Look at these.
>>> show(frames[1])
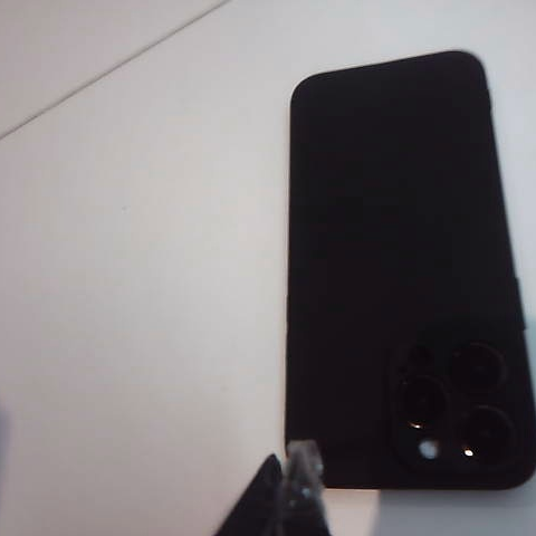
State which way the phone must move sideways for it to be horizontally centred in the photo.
Left

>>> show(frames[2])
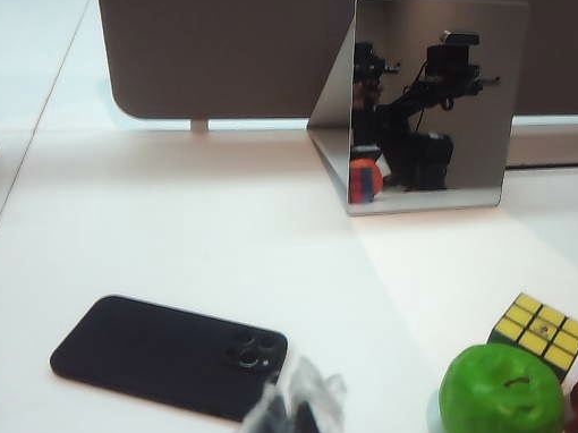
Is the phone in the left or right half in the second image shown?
Left

